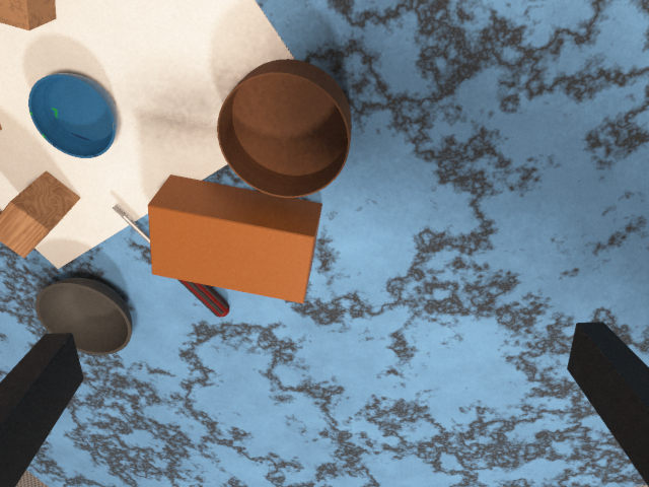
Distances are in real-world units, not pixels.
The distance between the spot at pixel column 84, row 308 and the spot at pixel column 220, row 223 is 20.7 cm.
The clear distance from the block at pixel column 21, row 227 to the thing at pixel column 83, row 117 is 3.8 cm.
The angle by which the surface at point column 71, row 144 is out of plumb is 19 deg.
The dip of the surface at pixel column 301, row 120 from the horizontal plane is 0 deg.
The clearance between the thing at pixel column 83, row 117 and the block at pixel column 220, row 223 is 4.2 cm.
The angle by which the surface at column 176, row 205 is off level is 89 deg.
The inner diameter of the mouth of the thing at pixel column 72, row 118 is 5.5 cm.
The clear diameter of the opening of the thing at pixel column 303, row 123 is 8.0 cm.
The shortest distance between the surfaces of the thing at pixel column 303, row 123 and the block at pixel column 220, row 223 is 1.7 cm.
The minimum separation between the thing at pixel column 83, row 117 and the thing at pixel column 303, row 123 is 7.4 cm.
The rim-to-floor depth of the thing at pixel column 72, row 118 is 1.5 cm.
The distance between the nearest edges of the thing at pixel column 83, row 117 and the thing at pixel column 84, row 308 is 11.4 cm.
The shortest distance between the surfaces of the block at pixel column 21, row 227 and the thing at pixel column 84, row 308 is 4.0 cm.
